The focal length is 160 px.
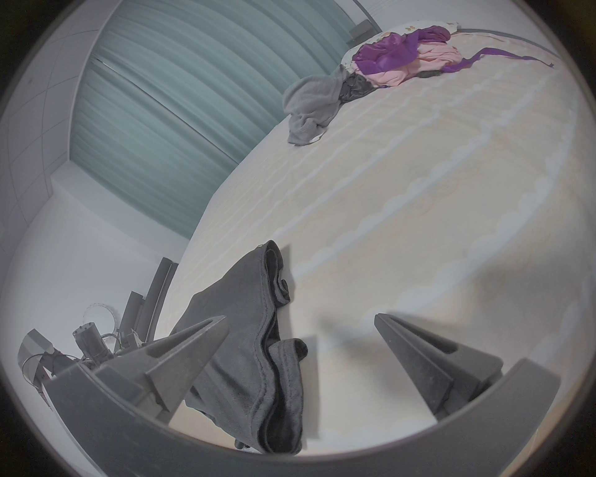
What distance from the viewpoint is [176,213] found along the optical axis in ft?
6.354

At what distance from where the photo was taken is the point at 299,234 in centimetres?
20.1

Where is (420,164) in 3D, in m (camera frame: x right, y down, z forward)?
(0.120, -0.073, 0.125)

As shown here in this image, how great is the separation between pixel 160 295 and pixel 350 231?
2563mm

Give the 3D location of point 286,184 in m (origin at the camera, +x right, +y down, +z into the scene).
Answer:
(-0.022, -0.106, 0.305)

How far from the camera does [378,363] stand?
0.259 ft

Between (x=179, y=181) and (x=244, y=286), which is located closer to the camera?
(x=244, y=286)

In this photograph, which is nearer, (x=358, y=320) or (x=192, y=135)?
(x=358, y=320)

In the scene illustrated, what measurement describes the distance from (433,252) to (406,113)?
0.715ft

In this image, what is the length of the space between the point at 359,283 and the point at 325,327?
0.045 m

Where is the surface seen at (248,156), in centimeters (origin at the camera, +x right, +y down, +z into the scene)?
(-36.3, -61.3, 108.6)

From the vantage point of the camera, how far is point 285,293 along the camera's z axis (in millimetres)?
156

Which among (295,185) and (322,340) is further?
(295,185)

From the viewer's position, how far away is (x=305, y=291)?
5.93 inches

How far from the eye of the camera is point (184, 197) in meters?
1.765

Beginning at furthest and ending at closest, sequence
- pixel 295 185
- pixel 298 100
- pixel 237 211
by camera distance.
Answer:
pixel 237 211 > pixel 298 100 > pixel 295 185

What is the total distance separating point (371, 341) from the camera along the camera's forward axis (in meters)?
0.090

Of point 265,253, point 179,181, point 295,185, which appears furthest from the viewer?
point 179,181

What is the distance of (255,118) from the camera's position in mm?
1231

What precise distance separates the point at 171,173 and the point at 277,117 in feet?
4.444

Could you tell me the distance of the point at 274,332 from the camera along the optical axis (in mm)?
138

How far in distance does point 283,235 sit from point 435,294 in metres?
0.184

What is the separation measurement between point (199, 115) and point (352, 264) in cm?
180.6
